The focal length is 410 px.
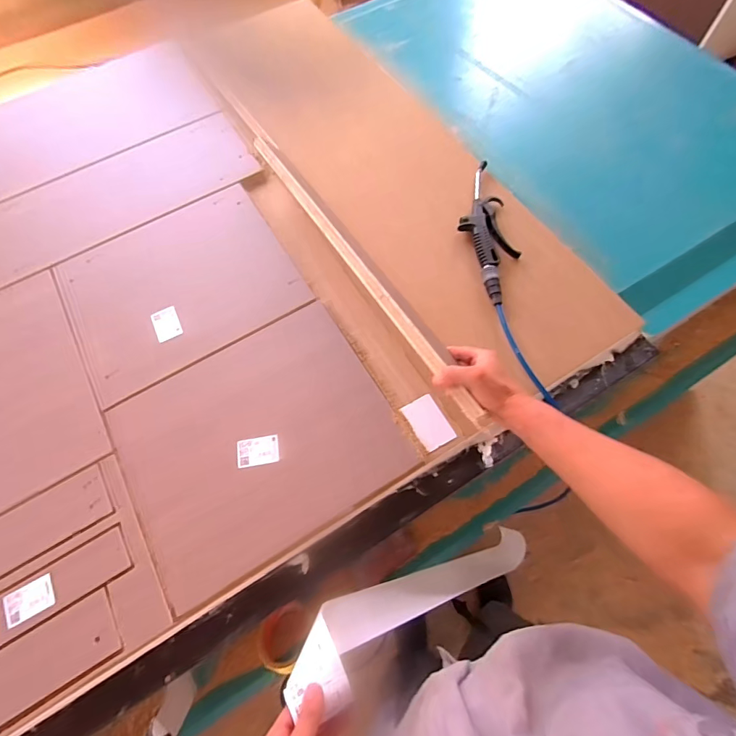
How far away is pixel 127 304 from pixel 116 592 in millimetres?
456

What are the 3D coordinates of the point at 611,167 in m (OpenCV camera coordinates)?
(0.671, -0.553, 1.139)

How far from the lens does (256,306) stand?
2.425 ft

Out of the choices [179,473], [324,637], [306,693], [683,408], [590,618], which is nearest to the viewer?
[306,693]

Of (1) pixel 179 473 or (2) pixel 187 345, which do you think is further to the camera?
(2) pixel 187 345

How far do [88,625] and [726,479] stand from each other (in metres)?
1.978

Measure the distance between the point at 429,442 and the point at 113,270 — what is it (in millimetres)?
647

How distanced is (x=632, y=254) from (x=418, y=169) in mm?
684

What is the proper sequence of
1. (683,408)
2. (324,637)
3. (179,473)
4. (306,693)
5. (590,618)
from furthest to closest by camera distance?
(683,408)
(590,618)
(179,473)
(324,637)
(306,693)

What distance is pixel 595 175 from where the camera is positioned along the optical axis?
1.177 metres

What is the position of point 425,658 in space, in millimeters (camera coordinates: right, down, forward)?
(180, 909, 1292)

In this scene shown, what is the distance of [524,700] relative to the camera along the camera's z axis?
1.031 ft

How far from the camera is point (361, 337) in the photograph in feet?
2.313

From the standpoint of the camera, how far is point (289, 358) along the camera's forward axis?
2.384ft

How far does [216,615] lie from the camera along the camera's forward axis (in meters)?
0.558

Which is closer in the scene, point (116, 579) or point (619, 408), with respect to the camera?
point (116, 579)

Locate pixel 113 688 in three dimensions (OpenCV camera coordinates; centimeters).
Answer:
(-33.4, 42.1, 54.1)

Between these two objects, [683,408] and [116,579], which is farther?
[683,408]

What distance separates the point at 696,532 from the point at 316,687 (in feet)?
1.254

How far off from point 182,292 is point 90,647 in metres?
0.538

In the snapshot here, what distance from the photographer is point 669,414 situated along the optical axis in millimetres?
1662

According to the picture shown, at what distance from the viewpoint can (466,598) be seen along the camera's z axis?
1371mm

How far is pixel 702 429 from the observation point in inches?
62.50
